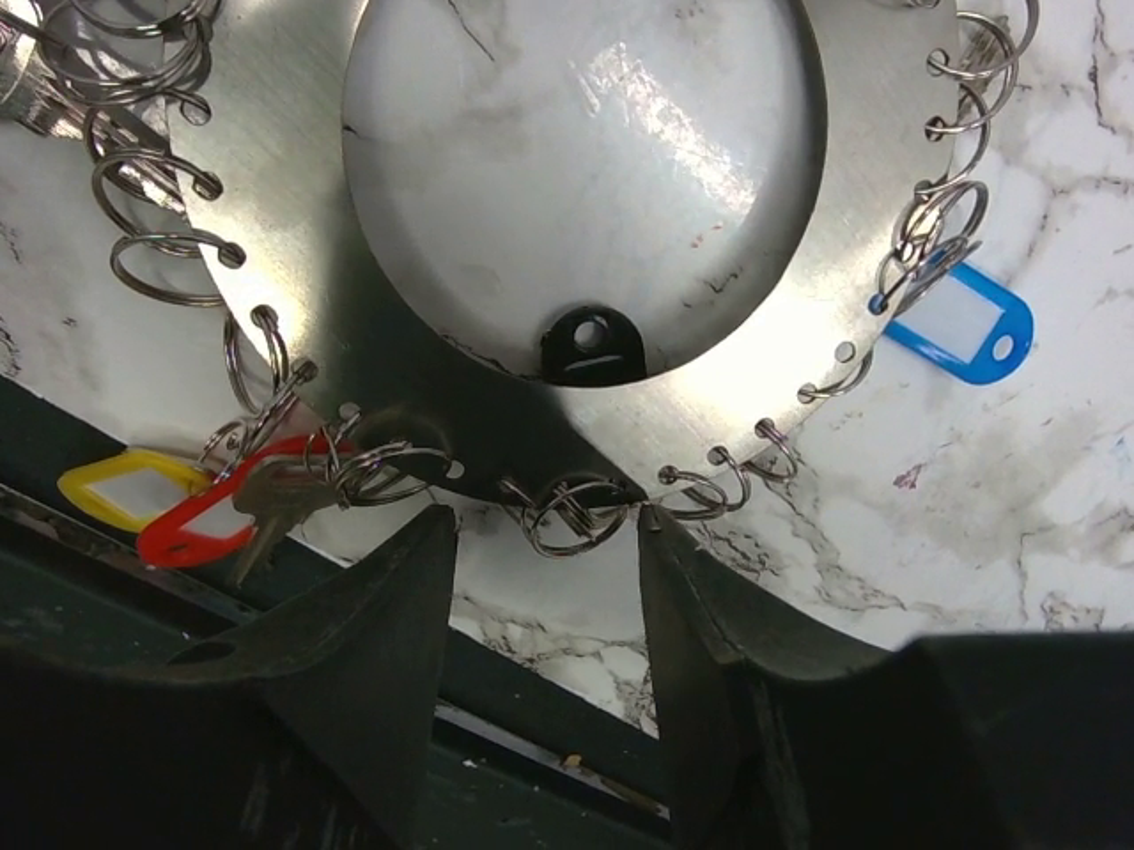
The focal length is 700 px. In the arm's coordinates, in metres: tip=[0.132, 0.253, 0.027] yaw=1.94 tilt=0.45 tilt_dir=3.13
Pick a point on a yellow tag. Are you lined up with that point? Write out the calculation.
Yellow tag: at (132, 487)
Spot straight below the gripper: (543, 520)
Error right in the image ≈ -0.086 m
Error up in the image ≈ 0.008 m
Image right, in the arm's axes = (cos(yaw), sin(yaw)) = (cos(1.94), sin(1.94)) = (-0.361, 0.933)
Image up, in the arm's axes = (-sin(yaw), cos(yaw)) = (-0.933, -0.361)
Move = error right · image right + error up · image up = -0.086 · (-0.361, 0.933) + 0.008 · (-0.933, -0.361) = (0.024, -0.083) m
New position = tip + move = (0.132, 0.253) + (0.024, -0.083) = (0.156, 0.170) m
Length of the move = √(0.024² + (-0.083)²) = 0.086 m
Lined up (within 0.02 m)? 0.086 ≥ 0.02, so no
